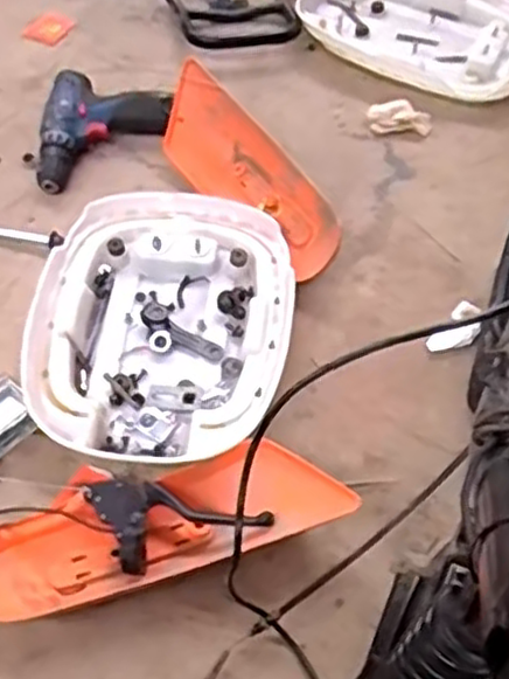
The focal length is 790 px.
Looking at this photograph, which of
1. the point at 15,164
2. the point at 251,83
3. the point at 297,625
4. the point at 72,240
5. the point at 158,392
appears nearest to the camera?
the point at 297,625

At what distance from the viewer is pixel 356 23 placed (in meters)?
1.30

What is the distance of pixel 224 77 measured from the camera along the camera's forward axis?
1231 mm

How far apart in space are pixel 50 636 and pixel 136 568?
9.6cm

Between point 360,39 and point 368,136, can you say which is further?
point 360,39

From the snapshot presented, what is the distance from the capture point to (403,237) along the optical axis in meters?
1.02

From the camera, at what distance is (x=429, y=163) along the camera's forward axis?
1130 mm

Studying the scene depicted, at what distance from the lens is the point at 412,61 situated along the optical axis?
1235 millimetres

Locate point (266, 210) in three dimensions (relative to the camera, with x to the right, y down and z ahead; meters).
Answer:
(0.015, -0.159, 0.998)

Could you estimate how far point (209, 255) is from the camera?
0.96m

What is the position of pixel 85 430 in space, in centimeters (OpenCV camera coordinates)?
(-17.0, 9.2, 79.3)

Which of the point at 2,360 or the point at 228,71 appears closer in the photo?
the point at 2,360

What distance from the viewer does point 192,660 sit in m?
0.68

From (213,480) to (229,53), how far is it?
2.477 feet

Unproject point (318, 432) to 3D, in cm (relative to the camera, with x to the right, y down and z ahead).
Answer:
(6.8, 9.9, 83.5)

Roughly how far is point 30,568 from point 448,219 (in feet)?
2.26

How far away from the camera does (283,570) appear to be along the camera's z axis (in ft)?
2.44

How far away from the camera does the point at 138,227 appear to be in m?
0.98

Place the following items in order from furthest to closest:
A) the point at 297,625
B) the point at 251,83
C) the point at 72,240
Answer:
the point at 251,83
the point at 72,240
the point at 297,625

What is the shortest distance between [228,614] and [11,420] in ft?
1.01

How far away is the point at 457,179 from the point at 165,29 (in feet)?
1.83

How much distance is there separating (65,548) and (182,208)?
0.46m
